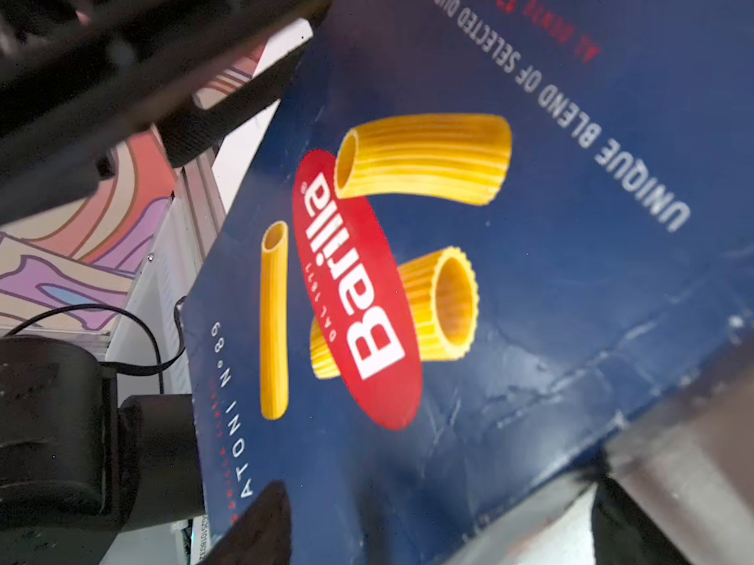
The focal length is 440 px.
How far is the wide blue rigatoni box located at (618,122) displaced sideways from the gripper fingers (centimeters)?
3.2 cm to the right

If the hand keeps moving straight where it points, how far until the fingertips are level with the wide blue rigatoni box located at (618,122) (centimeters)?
approximately 1.3 cm

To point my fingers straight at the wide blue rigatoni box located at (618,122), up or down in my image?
up

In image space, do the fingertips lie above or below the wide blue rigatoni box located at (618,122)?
below

